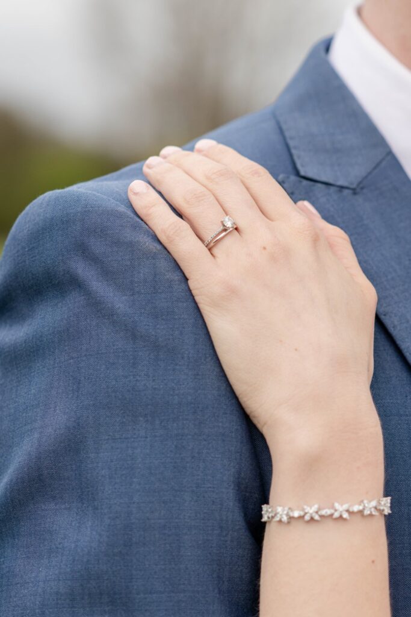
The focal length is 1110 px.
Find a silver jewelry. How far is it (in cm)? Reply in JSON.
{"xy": [327, 512], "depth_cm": 53.8}
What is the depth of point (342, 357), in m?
0.56
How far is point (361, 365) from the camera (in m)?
0.56
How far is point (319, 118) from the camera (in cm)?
67.8
